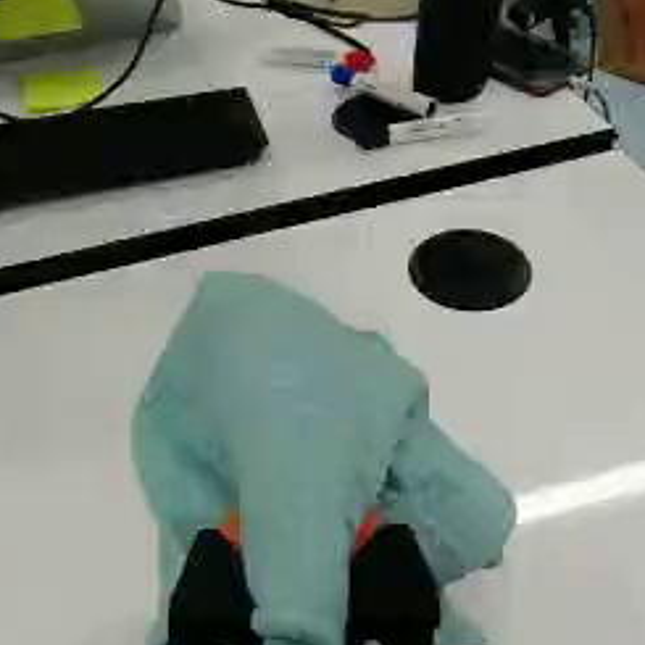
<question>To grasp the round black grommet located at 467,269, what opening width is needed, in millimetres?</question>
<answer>Just about 89 mm.</answer>
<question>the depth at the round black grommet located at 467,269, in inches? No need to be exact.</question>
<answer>It's roughly 19 in from the lens.</answer>
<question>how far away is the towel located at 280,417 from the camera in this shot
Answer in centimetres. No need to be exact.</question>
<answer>Around 17 cm.</answer>
